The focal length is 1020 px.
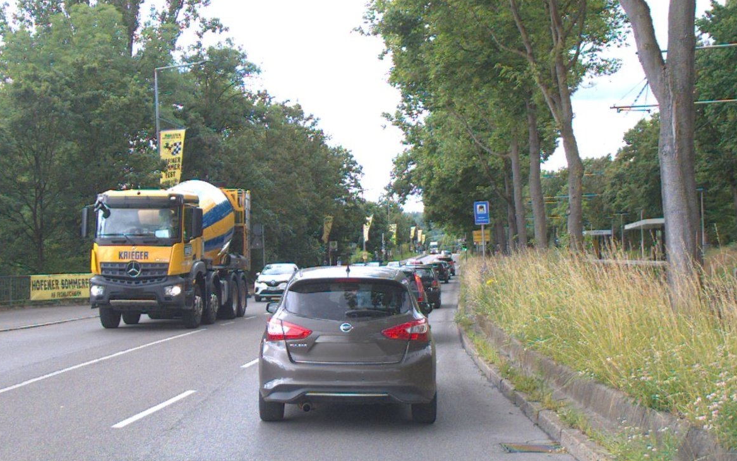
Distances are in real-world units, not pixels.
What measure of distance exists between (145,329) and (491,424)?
51.3 feet

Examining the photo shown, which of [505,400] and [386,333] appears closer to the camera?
[386,333]

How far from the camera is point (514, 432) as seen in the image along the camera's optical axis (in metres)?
9.66

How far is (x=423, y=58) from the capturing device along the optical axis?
2884 centimetres

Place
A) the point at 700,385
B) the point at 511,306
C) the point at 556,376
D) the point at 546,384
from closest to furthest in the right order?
1. the point at 700,385
2. the point at 546,384
3. the point at 556,376
4. the point at 511,306

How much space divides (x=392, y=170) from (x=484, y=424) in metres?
59.7

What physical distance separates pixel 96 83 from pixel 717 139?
1364 inches

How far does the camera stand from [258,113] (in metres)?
69.4

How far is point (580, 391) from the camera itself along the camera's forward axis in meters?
10.5

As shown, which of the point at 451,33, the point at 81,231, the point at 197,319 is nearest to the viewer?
the point at 451,33

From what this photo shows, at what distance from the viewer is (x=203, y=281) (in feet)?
85.3

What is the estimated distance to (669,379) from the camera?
7.72m

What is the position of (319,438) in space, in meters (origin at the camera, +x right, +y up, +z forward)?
(-0.44, -1.77, 9.06)

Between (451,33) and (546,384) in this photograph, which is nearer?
(546,384)

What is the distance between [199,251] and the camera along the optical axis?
81.8ft

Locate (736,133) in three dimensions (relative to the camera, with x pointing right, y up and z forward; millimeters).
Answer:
(16645, 4165, 47705)

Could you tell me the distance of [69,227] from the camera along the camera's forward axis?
166 ft

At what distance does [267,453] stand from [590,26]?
15343 mm

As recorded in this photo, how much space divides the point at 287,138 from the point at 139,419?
67.1 meters

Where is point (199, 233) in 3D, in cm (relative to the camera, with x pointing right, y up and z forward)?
(-409, -8, 2447)

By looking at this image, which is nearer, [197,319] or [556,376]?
[556,376]

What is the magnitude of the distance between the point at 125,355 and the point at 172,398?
5886 mm

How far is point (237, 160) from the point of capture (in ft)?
193
